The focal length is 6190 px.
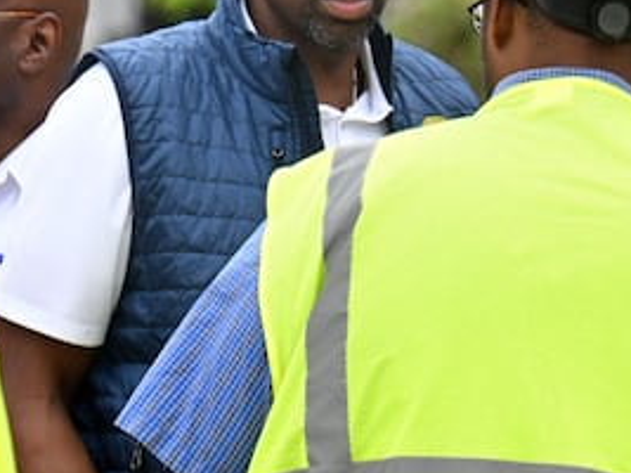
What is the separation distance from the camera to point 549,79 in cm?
868

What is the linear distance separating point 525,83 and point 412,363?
0.69m

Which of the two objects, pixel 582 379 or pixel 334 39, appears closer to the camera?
pixel 582 379

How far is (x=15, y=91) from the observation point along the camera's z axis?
1257cm

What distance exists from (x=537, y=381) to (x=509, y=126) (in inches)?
22.2

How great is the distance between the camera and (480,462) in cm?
808

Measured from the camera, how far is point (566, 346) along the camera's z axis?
8125 millimetres

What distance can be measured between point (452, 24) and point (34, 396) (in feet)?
72.3

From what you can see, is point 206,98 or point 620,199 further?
point 206,98

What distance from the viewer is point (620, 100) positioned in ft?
28.5

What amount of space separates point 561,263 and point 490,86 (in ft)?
2.34

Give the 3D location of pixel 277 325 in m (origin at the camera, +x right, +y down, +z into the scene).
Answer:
(-0.05, 0.12, 8.37)

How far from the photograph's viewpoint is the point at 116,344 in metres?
10.5

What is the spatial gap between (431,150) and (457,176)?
0.09m

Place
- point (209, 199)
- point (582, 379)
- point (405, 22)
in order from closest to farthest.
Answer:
1. point (582, 379)
2. point (209, 199)
3. point (405, 22)

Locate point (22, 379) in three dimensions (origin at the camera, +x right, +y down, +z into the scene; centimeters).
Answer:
(-49, 24, 1044)

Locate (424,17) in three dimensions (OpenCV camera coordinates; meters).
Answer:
(0.57, -1.15, 32.61)

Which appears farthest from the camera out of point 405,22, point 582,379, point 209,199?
point 405,22

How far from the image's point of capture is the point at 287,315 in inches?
329

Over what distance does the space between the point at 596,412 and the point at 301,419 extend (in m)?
0.42

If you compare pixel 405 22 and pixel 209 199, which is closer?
pixel 209 199

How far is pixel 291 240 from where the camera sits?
27.7ft

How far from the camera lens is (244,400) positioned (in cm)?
861
